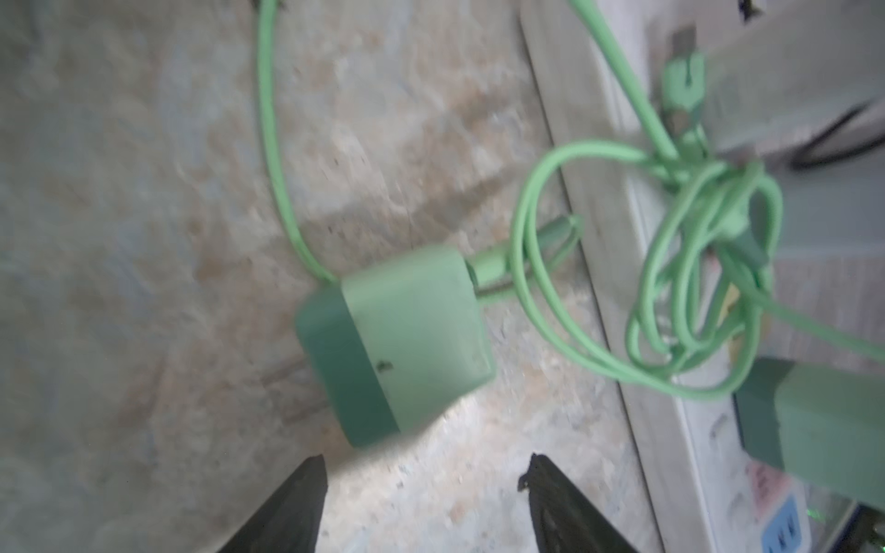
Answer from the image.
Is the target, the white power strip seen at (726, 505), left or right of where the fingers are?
right

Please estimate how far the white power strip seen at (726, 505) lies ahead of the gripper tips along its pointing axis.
about 2 centimetres

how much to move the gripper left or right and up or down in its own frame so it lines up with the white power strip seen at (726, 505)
right: 13 centimetres, then down: 6 centimetres

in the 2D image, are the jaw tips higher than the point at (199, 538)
yes

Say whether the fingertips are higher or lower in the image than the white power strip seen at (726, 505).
higher

